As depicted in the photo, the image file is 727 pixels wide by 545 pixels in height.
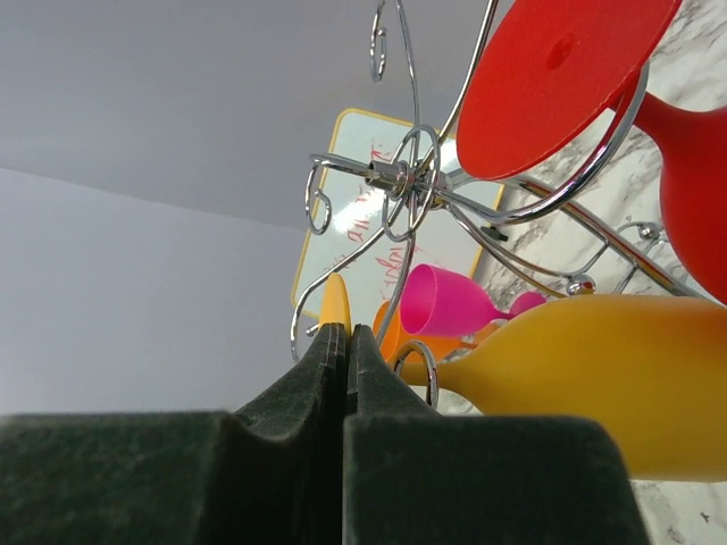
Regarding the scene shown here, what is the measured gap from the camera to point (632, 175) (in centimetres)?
47.4

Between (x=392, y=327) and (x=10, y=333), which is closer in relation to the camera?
(x=392, y=327)

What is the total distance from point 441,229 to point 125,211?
70.5cm

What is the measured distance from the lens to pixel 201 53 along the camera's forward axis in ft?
2.072

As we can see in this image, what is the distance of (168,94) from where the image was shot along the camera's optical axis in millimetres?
701

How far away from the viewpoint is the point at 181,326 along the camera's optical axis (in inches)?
36.22

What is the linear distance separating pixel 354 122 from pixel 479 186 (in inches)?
8.67

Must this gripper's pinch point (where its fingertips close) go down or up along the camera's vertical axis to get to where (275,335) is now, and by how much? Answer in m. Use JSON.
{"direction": "down", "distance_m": 0.113}

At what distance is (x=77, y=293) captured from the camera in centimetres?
87.0

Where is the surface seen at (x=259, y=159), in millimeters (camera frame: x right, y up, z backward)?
(-207, 224, -855)

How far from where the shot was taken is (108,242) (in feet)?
3.044

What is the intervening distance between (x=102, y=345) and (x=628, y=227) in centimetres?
89.6

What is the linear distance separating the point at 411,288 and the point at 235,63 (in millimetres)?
422

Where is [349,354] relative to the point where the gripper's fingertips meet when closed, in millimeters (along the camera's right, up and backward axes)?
(1, -1, 34)

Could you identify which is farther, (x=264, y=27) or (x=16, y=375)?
(x=16, y=375)

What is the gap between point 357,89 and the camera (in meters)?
0.696

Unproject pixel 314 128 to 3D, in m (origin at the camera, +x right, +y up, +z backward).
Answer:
(-0.093, 0.258, -0.779)

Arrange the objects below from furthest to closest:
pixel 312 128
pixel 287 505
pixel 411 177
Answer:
pixel 312 128 → pixel 411 177 → pixel 287 505

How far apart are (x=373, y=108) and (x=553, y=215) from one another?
1.133ft

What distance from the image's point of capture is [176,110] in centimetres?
73.2

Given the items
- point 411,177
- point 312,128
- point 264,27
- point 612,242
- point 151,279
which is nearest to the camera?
point 411,177

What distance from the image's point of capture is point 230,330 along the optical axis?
955 mm

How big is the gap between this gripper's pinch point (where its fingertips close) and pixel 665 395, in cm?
11.7

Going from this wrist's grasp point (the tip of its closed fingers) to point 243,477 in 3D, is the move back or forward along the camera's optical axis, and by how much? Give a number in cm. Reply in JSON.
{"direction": "back", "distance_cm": 10.9}

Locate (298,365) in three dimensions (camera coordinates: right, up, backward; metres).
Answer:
(-0.016, -0.021, -0.104)

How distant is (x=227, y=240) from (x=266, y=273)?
0.384 feet

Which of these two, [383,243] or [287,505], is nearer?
[287,505]
